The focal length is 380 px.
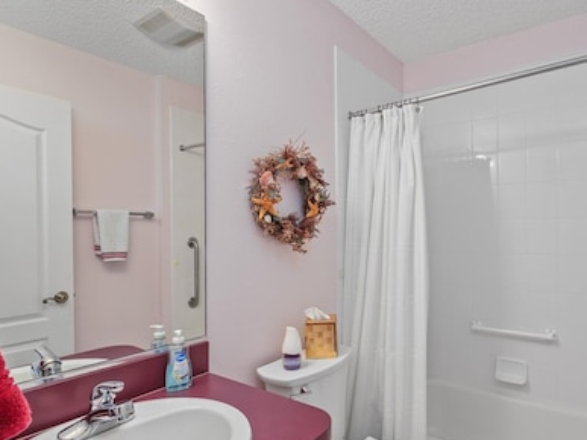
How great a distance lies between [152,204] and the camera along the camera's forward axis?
1206 millimetres

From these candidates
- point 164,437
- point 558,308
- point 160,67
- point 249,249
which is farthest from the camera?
point 558,308

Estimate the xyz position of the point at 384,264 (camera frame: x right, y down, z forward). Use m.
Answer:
(0.44, 0.21, 1.75)

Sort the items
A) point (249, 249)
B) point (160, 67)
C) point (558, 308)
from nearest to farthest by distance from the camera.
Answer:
point (160, 67) < point (249, 249) < point (558, 308)

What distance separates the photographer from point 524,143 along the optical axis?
195 cm

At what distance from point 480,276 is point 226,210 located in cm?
153

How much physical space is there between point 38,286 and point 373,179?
1346mm

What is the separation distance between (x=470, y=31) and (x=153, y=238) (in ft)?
6.40

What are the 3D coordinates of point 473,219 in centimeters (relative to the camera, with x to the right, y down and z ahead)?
(108, 0, 212)

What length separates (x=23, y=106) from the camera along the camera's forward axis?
3.27 feet

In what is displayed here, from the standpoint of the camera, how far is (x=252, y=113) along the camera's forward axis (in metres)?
1.52

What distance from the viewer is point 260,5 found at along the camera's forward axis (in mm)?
1567

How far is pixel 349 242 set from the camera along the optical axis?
6.29 feet

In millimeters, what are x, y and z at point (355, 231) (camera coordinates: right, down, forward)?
(330, 62, 1902)

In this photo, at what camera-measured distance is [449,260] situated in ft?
7.29

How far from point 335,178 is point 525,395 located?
1.57 meters

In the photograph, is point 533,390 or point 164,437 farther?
point 533,390

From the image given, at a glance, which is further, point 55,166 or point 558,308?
point 558,308

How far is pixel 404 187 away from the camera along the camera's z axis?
1.70 meters

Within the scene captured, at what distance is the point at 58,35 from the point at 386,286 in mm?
1418

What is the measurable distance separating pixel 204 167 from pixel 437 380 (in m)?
1.88

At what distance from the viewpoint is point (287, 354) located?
56.3 inches
